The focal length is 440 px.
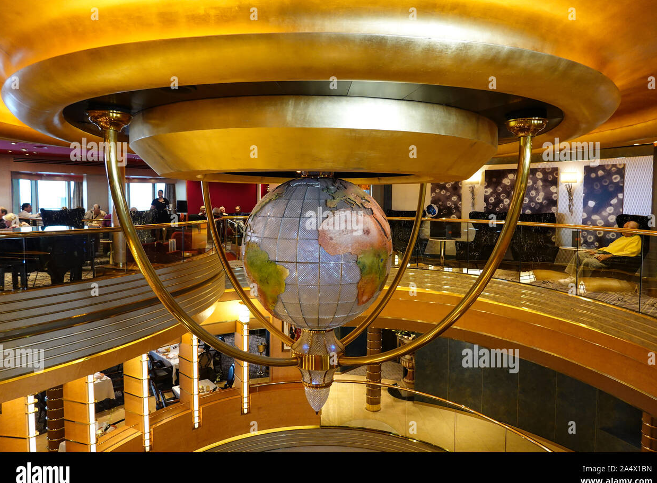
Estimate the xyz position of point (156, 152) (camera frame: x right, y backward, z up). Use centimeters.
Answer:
(-52, -134, 27)

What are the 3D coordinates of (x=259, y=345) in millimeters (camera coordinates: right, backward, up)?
(-2436, -15495, -3679)

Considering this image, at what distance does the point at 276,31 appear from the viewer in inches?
32.3

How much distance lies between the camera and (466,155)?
1.35 meters

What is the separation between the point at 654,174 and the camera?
967 centimetres

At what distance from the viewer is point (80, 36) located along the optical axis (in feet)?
3.07

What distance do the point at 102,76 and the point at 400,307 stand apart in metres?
8.72

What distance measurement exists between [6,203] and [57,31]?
810 inches

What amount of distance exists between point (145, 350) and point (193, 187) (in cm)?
1483

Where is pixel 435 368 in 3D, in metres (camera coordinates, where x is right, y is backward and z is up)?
(3.18, -12.93, -3.76)

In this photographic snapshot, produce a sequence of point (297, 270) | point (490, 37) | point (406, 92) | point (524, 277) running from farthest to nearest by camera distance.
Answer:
point (524, 277) → point (297, 270) → point (406, 92) → point (490, 37)

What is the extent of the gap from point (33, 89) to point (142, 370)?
8.39m

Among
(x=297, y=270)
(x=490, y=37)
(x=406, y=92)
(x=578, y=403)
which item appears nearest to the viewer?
(x=490, y=37)

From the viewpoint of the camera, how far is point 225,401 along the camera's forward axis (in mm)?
10852

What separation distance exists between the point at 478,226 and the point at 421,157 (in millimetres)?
7921

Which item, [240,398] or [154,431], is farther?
[240,398]

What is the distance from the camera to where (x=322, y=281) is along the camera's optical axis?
63.6 inches

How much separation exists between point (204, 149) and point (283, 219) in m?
0.49

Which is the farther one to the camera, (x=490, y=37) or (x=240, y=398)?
(x=240, y=398)

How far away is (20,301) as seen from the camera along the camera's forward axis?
4767 millimetres

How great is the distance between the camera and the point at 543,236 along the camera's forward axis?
7649 mm

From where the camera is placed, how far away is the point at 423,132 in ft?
3.82

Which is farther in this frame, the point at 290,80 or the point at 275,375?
the point at 275,375
